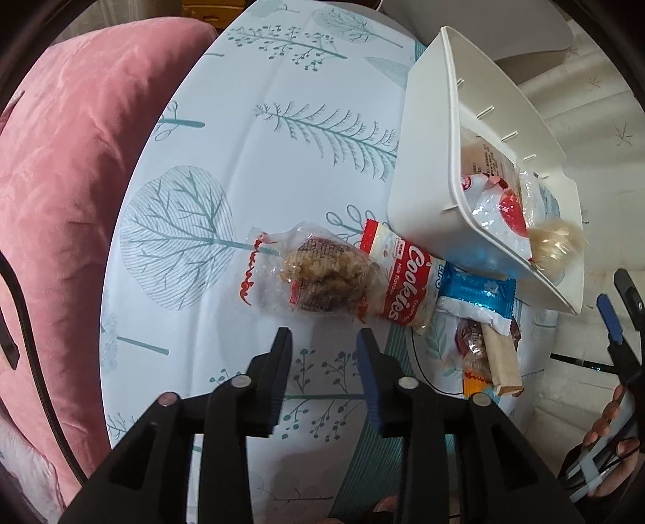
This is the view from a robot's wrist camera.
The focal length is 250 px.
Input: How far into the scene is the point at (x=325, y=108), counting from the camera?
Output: Approx. 7.1in.
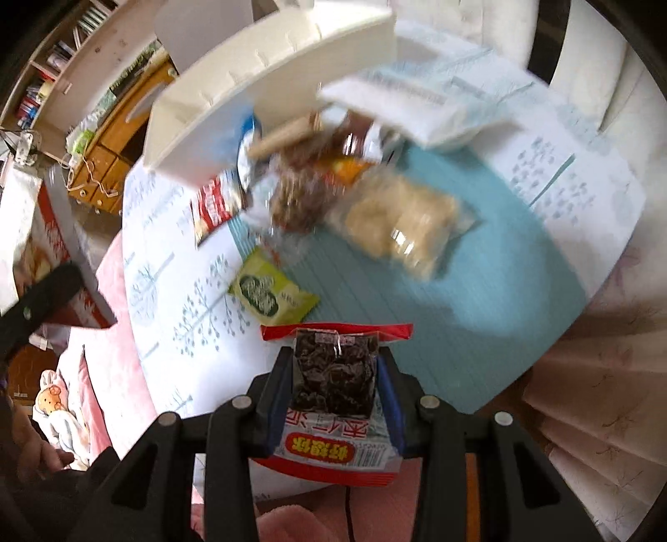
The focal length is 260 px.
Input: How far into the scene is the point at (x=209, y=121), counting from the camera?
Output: Approx. 7.3in.
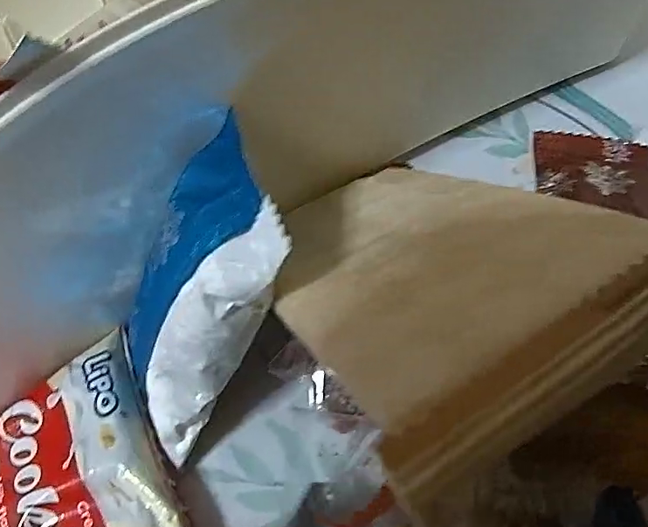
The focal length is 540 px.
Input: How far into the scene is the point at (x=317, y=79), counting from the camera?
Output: Approx. 5.1in.
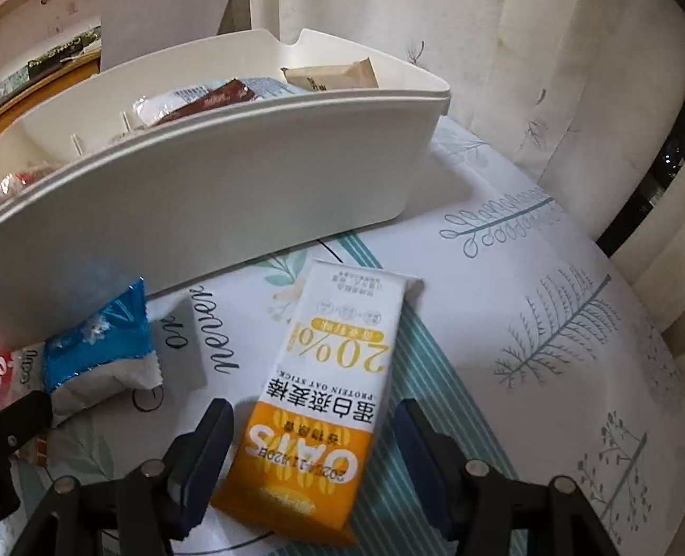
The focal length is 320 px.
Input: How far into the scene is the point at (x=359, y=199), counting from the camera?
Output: Approx. 6.5in.
